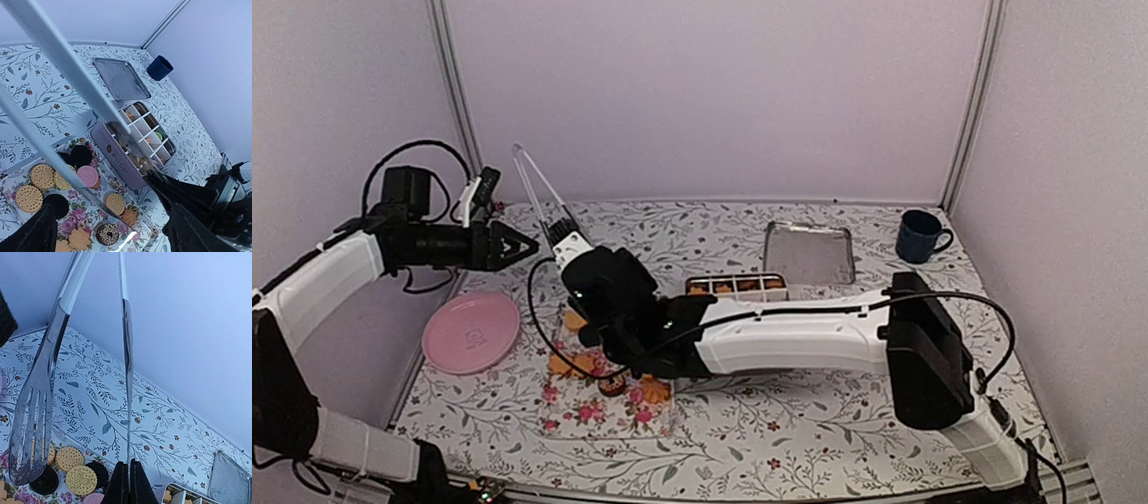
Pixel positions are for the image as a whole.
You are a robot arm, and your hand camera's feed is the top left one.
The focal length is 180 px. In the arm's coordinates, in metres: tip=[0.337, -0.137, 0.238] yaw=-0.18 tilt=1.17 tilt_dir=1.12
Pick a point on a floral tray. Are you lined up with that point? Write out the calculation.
Floral tray: at (78, 216)
Spot straight below the gripper: (38, 225)
Gap right in the image ~ 0.070 m
Gap up in the image ~ 0.027 m
Image right, in the arm's axes = (cos(yaw), sin(yaw)) = (cos(-0.18), sin(-0.18)) = (0.984, -0.179)
Image up, in the arm's axes = (-sin(yaw), cos(yaw)) = (0.179, 0.984)
Move = gap right * image right + gap up * image up = 0.070 * (0.984, -0.179) + 0.027 * (0.179, 0.984) = (0.074, 0.014) m
Goal = tip + move = (0.337, -0.137) + (0.074, 0.014) = (0.411, -0.123) m
Distance to move = sqrt(0.074**2 + 0.014**2) = 0.075 m
Lined up (within 0.02 m)? 0.075 >= 0.02, so no
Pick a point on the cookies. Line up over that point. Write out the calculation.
Cookies: at (43, 176)
Spot straight below the gripper: (38, 225)
Gap right in the image ~ -0.006 m, ignoring height (the point only appears right of the landing spot because of the viewpoint)
Gap up in the image ~ 0.087 m
Image right, in the arm's axes = (cos(yaw), sin(yaw)) = (cos(-0.18), sin(-0.18)) = (0.984, -0.179)
Image up, in the arm's axes = (-sin(yaw), cos(yaw)) = (0.179, 0.984)
Move = gap right * image right + gap up * image up = -0.006 * (0.984, -0.179) + 0.087 * (0.179, 0.984) = (0.010, 0.087) m
Goal = tip + move = (0.337, -0.137) + (0.010, 0.087) = (0.347, -0.050) m
Distance to move = sqrt(0.010**2 + 0.087**2) = 0.088 m
Already lined up (within 0.02 m)? 0.088 >= 0.02, so no
